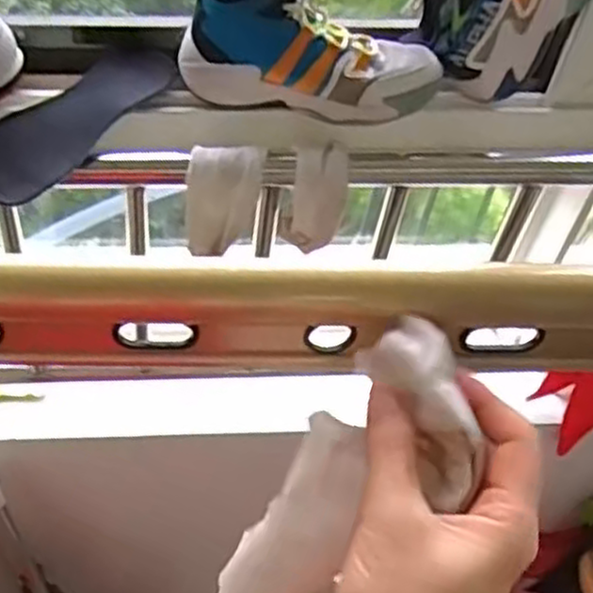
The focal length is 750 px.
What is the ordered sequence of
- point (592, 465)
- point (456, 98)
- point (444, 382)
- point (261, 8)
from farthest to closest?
point (592, 465) → point (456, 98) → point (261, 8) → point (444, 382)

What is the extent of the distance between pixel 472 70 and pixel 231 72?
9.11 inches

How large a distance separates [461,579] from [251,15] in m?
0.566

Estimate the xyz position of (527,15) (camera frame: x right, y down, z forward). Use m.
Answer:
(0.200, -0.243, 0.726)

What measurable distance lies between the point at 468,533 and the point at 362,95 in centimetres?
53.0

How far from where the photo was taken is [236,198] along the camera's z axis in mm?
718

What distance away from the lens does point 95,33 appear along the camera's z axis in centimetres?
77.5

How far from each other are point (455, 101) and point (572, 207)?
0.716ft

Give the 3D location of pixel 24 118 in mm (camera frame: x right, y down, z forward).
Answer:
(-255, -165, 704)

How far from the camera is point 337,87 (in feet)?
2.349

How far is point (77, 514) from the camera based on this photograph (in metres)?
1.072

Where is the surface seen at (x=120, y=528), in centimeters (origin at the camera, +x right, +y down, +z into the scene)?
(-27.3, 35.9, 110.7)

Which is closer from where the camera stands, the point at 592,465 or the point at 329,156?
the point at 329,156

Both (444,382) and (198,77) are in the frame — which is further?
(198,77)

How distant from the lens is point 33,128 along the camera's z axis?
2.301ft

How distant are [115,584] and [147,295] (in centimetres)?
99.1

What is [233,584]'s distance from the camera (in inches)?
12.22

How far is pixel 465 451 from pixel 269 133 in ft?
1.819

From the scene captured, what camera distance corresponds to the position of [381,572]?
0.248 metres

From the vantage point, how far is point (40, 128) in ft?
2.313

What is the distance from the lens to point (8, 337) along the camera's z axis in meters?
0.297

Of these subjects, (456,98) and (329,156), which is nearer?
(329,156)

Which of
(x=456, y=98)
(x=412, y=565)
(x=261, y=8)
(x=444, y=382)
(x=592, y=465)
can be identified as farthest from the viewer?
(x=592, y=465)
